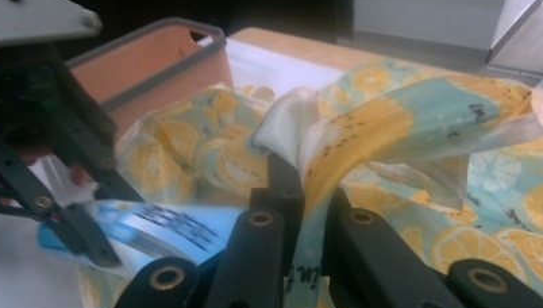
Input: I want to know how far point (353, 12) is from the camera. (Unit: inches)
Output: 73.9
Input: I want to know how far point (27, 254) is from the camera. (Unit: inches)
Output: 11.5
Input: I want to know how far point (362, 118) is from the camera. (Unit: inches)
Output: 3.5
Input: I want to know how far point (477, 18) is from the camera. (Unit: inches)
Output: 55.8
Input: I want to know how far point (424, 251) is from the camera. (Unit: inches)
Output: 6.9
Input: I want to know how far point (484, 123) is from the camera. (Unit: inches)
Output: 3.2
